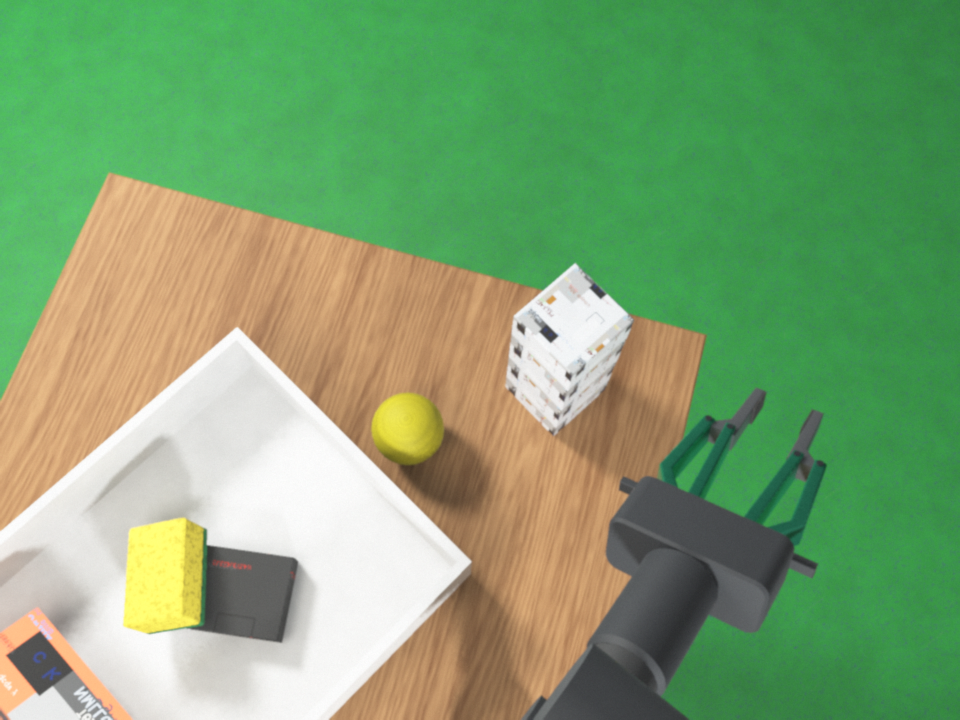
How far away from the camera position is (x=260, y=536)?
2.999ft

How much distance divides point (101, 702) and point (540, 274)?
109.5 cm

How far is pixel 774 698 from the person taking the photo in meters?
1.494

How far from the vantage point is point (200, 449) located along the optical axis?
0.941 meters

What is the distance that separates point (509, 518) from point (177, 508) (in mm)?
308

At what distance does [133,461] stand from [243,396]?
11.6cm

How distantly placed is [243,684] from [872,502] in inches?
43.61

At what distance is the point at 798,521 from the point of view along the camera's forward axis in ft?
1.932

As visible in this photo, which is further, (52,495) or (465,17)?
(465,17)

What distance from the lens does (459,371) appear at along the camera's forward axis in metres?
0.973

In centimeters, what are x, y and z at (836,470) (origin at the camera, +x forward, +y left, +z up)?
(161.2, -57.7, -17.9)

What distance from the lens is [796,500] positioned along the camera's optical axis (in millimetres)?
1595

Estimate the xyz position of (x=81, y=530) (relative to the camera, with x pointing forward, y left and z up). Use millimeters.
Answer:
(914, 366, -156)

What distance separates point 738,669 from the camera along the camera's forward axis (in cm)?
150.7

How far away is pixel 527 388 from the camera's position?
2.983 ft

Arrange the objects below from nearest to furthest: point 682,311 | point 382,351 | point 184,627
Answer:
point 184,627 < point 382,351 < point 682,311

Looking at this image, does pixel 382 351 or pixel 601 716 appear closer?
pixel 601 716
